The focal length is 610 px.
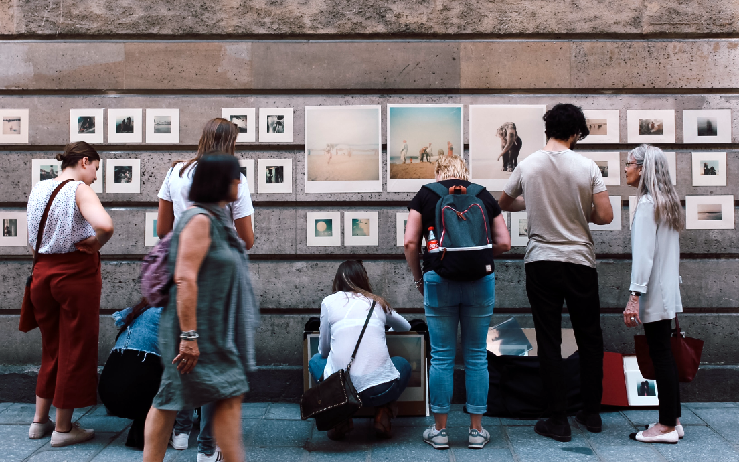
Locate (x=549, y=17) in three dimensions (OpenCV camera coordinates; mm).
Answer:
(1515, -1788, 5104)

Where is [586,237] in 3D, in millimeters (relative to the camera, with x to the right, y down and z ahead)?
(1443, 43, 4015)

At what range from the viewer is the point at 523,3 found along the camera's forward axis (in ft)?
16.8

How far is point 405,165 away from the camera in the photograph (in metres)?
5.17

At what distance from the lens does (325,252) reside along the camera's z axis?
5136mm

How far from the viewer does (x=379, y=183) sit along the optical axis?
516cm

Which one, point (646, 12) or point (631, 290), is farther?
point (646, 12)

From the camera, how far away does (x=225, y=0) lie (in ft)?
16.9

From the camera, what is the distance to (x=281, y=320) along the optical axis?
5.10 metres

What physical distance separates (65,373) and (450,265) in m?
2.58

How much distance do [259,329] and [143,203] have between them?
4.81 ft

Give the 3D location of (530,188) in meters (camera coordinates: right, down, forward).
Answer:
(1.08, -0.28, 4.06)

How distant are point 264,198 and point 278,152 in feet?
1.36

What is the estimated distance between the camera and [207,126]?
3602 mm

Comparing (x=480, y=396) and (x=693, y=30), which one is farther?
(x=693, y=30)

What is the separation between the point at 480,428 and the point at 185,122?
134 inches

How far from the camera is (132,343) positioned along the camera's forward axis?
382 cm

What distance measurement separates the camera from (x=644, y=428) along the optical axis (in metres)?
4.16

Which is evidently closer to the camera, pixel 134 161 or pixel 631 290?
pixel 631 290

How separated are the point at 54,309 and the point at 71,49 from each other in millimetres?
2399

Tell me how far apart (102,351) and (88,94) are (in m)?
2.19
